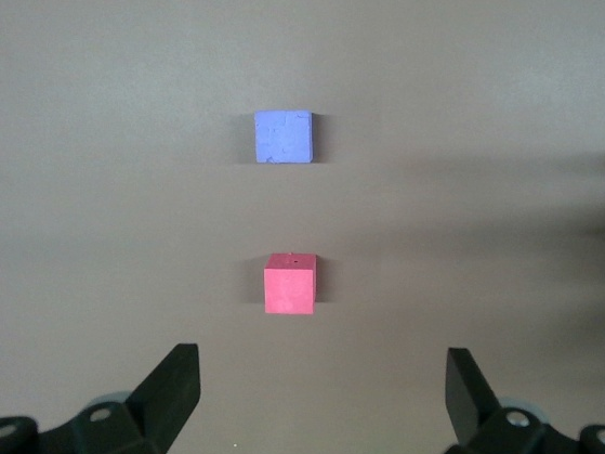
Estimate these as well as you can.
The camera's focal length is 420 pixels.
the pinkish-red cube at pixel <290, 285> camera range (cm)	51.5
the pinkish-red cube at pixel <290, 285> - width (cm)	6.4
distance from the purple cube at pixel <284, 138> to the pinkish-red cube at pixel <290, 285> (cm)	17.8
